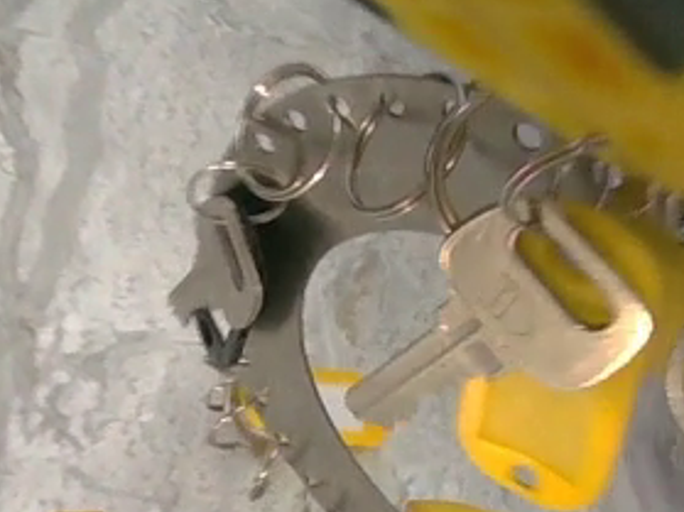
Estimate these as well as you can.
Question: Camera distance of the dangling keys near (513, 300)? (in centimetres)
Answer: About 12.8 cm.

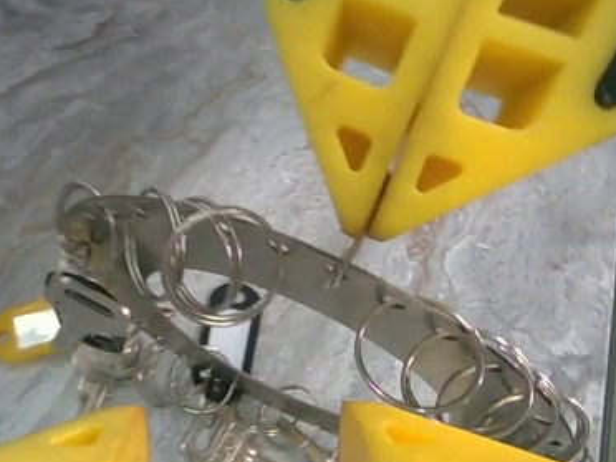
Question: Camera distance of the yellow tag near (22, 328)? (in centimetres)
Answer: About 23.5 cm.

